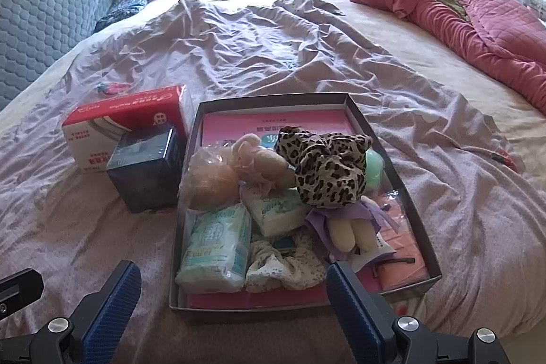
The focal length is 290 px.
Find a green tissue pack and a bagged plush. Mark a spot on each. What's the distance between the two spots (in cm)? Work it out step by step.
Green tissue pack: at (216, 251), depth ≈ 22.6 cm
Bagged plush: at (209, 180), depth ≈ 26.2 cm
Difference across the image ≈ 5.7 cm
Depth difference = 26.2 − 22.6 = 3.6 cm
Distance = √(difference across the image² + depth difference²) = √(5.7² + 3.6²) = 6.7 cm
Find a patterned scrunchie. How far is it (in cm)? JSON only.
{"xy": [285, 270], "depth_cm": 20.6}
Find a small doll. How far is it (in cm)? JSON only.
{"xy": [351, 230], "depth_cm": 21.3}
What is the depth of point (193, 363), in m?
0.22
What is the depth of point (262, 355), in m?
0.22
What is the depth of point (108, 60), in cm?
69.6
